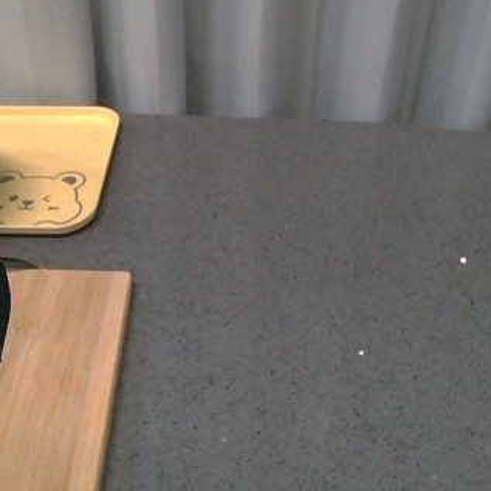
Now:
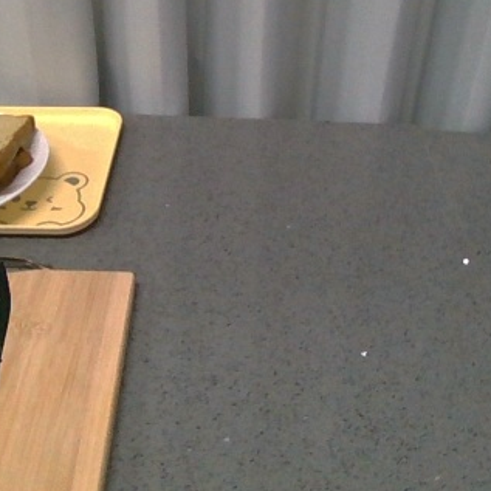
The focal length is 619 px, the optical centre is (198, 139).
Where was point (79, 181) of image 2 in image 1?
[76, 181]
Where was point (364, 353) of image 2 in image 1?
[362, 352]
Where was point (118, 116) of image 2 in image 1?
[115, 115]
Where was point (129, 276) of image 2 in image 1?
[126, 275]
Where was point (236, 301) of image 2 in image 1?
[233, 300]
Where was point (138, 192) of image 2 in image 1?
[136, 192]
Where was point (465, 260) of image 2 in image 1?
[463, 259]
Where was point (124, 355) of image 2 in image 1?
[121, 355]
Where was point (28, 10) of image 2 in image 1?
[25, 9]
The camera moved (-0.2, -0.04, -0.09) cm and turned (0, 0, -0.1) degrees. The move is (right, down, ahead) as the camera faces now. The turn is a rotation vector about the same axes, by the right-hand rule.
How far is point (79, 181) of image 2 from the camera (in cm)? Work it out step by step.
Same point in image 1: (76, 181)
Lens distortion: small
Corrected for the turn = (76, 181) rotated by (0, 0, 0.1) degrees = (76, 181)
Disparity in x = 76 − 79 = -3 px, too small to triangulate
Estimated depth ≈ 62.2 cm
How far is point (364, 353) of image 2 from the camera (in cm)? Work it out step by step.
Same point in image 1: (362, 352)
Lens distortion: small
Corrected for the turn = (362, 352) rotated by (0, 0, 0.1) degrees = (362, 352)
Disparity in x = 362 − 364 = -2 px, too small to triangulate
Estimated depth ≈ 43.6 cm
